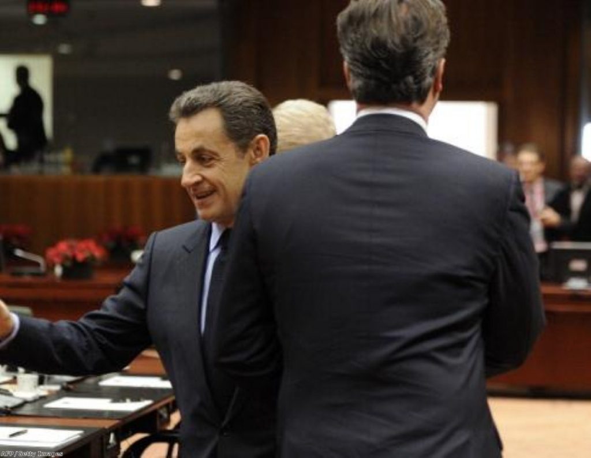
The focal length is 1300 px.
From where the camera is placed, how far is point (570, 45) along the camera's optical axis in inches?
469

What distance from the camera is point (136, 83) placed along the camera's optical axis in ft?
39.1

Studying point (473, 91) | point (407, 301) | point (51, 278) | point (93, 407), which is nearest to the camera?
point (407, 301)

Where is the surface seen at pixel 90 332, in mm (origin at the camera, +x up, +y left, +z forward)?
(-223, 442, 2791)

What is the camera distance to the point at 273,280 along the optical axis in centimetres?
207

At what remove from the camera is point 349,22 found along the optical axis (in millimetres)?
2041

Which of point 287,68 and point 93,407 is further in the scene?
point 287,68

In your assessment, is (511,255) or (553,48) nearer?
(511,255)

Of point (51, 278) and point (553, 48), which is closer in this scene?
point (51, 278)

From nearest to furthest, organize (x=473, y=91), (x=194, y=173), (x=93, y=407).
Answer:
1. (x=194, y=173)
2. (x=93, y=407)
3. (x=473, y=91)

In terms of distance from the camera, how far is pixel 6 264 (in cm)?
1020

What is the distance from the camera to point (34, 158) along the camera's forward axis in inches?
466

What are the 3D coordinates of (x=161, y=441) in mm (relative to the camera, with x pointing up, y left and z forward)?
(-620, 391, 3775)

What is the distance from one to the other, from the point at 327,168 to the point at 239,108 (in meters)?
0.65

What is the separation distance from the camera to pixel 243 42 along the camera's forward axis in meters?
12.2

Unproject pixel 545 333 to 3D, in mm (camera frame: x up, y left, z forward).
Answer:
(-697, -1671, 8672)

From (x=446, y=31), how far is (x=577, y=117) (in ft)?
33.3

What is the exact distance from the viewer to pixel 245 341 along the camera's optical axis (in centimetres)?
214

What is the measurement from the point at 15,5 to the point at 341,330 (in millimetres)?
10356

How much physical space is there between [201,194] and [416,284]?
0.74m

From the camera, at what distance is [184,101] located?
2.67m

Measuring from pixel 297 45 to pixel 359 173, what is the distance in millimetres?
10237

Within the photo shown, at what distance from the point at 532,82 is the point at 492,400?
3998mm
